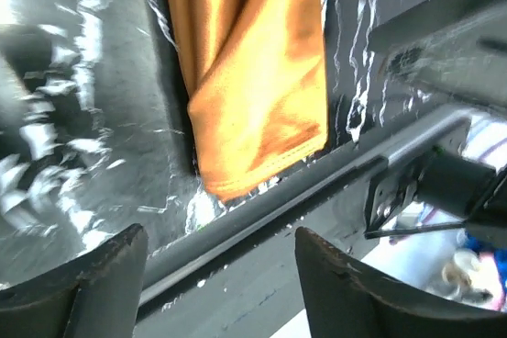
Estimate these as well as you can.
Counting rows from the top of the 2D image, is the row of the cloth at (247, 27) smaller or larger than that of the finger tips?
Smaller.
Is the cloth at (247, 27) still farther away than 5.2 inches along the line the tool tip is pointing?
Nope.
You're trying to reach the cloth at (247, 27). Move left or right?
Right.
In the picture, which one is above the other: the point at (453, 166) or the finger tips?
The point at (453, 166).
